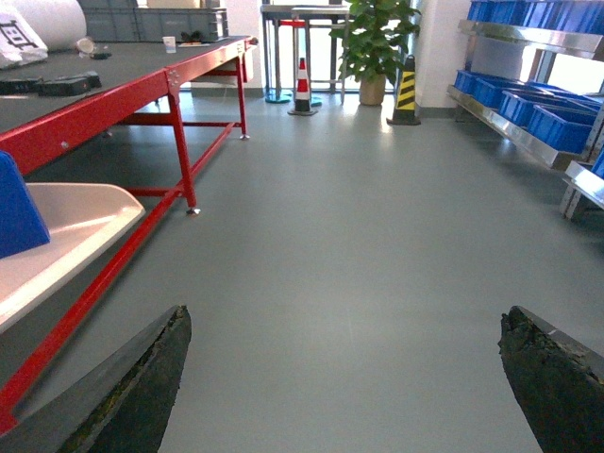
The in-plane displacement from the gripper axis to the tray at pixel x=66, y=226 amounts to 23.0 cm left and 9.3 cm down.
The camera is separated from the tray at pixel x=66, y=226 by 33.6 cm.
